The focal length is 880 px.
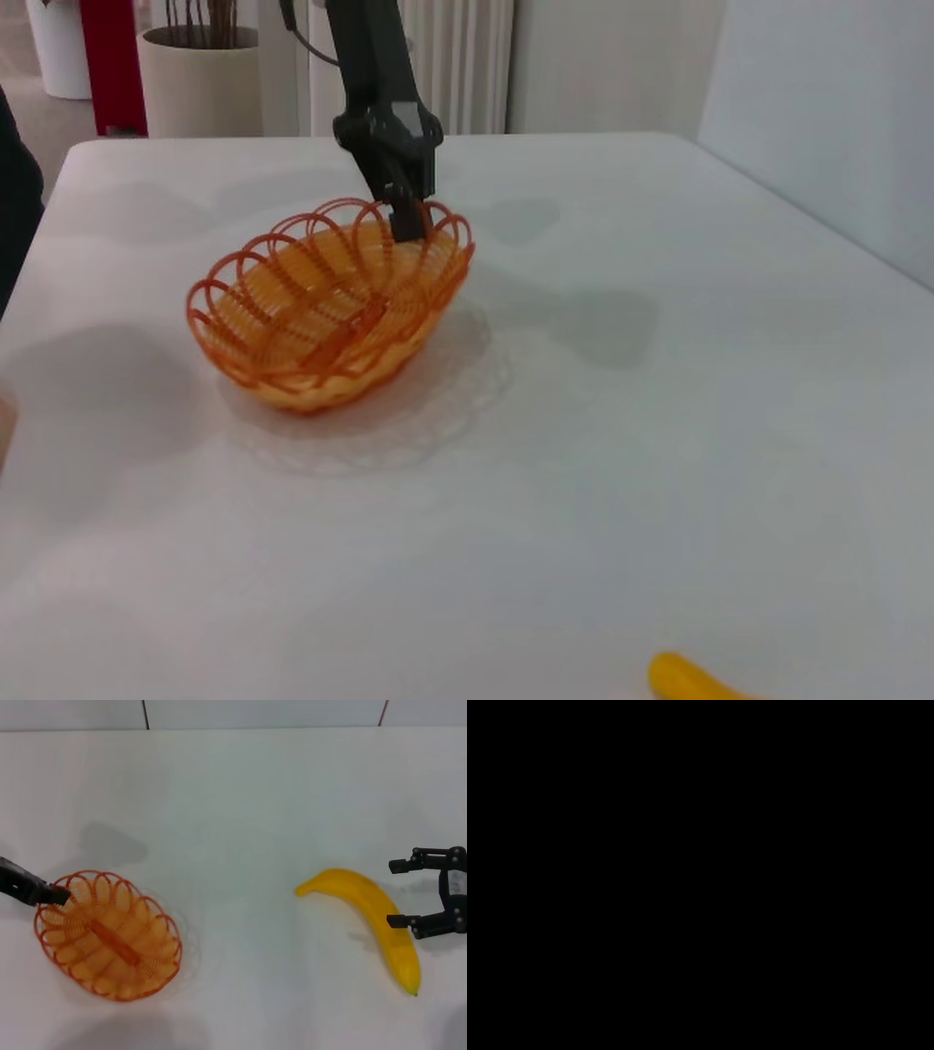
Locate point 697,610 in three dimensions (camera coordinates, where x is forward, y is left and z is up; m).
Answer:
(0.321, -0.080, -0.093)

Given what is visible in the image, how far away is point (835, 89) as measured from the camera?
67.7 cm

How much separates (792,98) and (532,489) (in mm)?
500

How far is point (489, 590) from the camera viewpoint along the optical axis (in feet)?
1.064

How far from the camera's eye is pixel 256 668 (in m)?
0.289

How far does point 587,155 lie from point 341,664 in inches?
24.46

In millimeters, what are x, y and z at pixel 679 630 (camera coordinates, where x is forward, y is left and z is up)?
(312, -71, -98)

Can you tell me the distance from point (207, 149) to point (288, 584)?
0.550m

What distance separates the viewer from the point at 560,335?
0.503 metres

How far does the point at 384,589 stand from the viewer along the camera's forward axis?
0.322 meters

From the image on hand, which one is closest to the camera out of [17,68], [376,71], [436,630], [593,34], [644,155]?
[436,630]

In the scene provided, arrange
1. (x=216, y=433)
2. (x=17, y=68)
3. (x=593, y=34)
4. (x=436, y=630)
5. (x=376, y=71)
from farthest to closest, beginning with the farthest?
1. (x=17, y=68)
2. (x=593, y=34)
3. (x=376, y=71)
4. (x=216, y=433)
5. (x=436, y=630)

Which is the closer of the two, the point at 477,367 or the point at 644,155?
the point at 477,367

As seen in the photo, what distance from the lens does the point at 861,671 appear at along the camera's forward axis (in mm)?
300

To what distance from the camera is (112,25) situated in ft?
7.908

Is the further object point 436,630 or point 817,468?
point 817,468

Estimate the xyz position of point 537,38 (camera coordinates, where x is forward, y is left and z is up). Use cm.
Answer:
(156.6, -10.8, 55.3)

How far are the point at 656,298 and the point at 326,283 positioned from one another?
20.7cm

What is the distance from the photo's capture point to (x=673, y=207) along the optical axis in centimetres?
70.8

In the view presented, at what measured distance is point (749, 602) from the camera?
32.5cm

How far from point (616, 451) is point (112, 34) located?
2447 millimetres

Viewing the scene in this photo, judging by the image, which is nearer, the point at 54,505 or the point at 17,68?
the point at 54,505

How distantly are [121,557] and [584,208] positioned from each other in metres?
0.465
